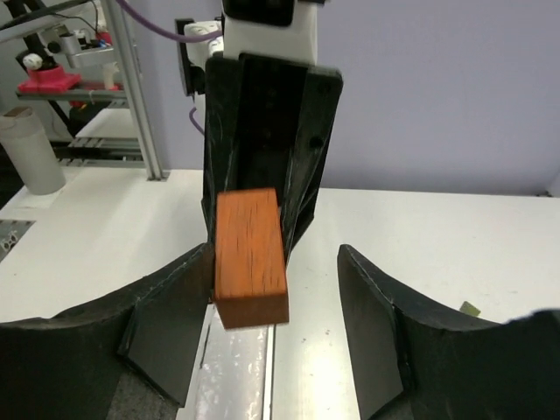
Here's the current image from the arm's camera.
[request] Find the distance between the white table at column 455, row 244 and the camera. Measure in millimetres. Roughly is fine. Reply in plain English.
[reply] Relative to the camera, the white table at column 455, row 244 sits at a depth of 704 mm.
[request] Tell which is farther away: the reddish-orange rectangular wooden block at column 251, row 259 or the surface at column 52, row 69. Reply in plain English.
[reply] In terms of distance to the camera, between the reddish-orange rectangular wooden block at column 251, row 259 and the surface at column 52, row 69 the larger belongs to the surface at column 52, row 69.
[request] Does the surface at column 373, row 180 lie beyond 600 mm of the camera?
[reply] yes
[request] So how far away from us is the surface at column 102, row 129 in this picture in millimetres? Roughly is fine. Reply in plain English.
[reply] The photo places the surface at column 102, row 129 at a depth of 1063 mm.
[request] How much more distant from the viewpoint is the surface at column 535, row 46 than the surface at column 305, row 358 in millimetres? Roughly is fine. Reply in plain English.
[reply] The range offset of the surface at column 535, row 46 beyond the surface at column 305, row 358 is 170 mm.
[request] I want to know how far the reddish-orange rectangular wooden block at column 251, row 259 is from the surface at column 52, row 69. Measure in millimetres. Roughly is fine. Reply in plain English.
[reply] Taking depth into account, the reddish-orange rectangular wooden block at column 251, row 259 and the surface at column 52, row 69 are 1512 mm apart.
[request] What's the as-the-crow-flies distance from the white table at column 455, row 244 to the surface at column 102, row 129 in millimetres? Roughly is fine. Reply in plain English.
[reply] The vector from the white table at column 455, row 244 to the surface at column 102, row 129 has a length of 1040 mm.
